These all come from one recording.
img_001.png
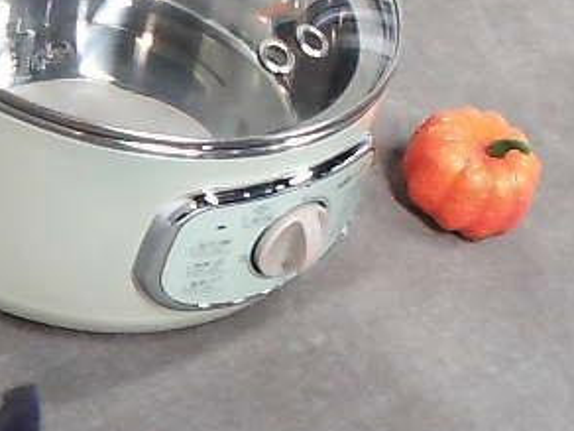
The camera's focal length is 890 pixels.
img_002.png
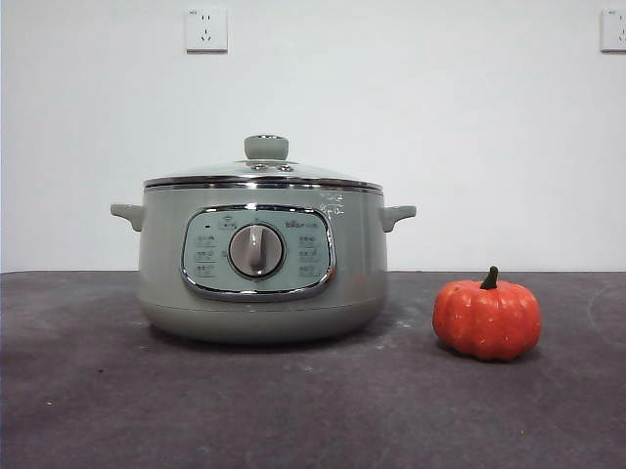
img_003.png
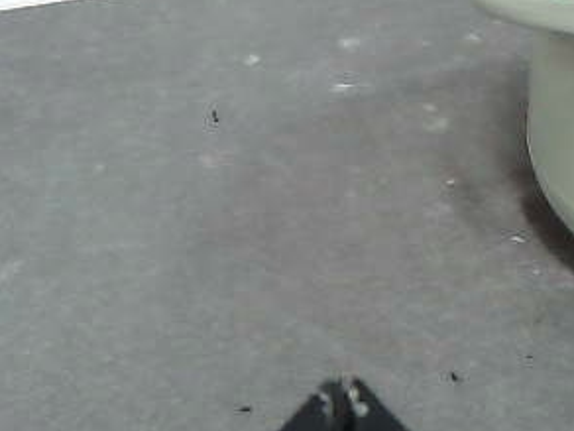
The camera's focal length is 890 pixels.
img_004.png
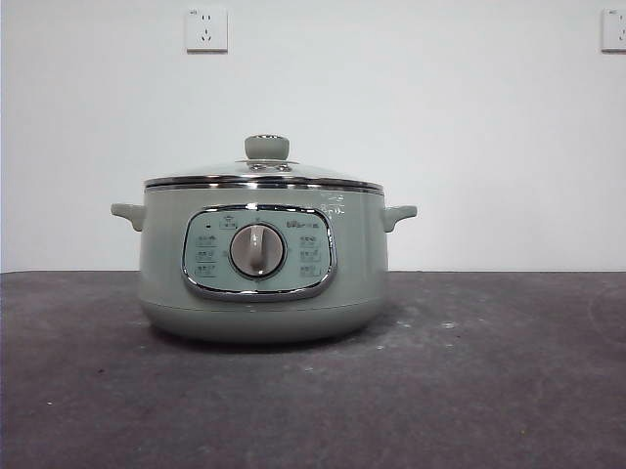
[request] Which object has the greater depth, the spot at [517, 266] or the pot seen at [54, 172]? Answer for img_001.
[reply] The spot at [517, 266].
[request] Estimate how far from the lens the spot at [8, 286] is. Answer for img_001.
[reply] ~380 mm.
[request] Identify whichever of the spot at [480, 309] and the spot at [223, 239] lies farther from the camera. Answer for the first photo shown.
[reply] The spot at [480, 309].
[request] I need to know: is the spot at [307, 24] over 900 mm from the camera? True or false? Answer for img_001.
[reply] False.
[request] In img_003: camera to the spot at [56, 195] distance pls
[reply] ~461 mm.
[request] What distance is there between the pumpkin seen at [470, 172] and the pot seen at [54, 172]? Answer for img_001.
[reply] ~261 mm.
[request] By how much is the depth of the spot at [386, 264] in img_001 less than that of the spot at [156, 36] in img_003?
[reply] 147 mm.
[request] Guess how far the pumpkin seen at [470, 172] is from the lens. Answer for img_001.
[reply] ~509 mm.
